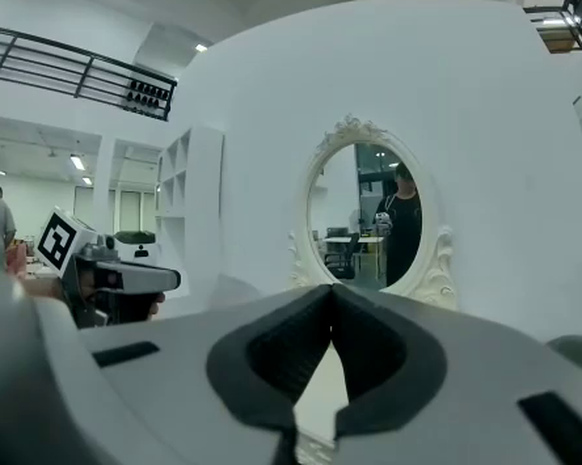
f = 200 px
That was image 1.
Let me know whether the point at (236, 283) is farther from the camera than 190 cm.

Nope.

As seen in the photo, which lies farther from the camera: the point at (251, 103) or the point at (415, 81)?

The point at (251, 103).

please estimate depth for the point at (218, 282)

136.5 cm.

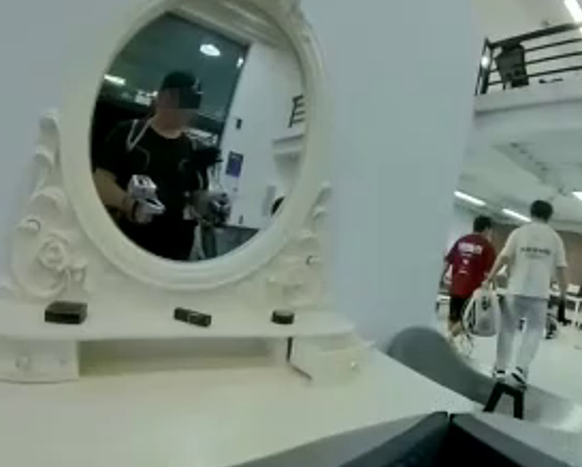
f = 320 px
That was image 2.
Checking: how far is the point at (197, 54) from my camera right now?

70.0 cm.

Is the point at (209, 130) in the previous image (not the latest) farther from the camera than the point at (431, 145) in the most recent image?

Yep.

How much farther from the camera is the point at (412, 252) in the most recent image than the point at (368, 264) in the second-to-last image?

30.4 cm.

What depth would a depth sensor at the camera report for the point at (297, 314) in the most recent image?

79.1 cm.

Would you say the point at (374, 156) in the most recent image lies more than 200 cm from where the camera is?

Nope.

